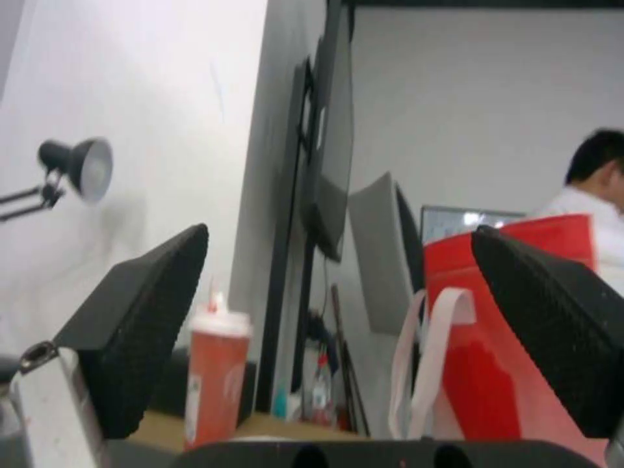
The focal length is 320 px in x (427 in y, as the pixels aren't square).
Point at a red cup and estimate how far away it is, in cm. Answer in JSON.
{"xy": [221, 332], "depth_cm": 38.6}
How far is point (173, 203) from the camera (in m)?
0.82
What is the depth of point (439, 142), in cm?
264.3
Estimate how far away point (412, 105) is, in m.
2.74
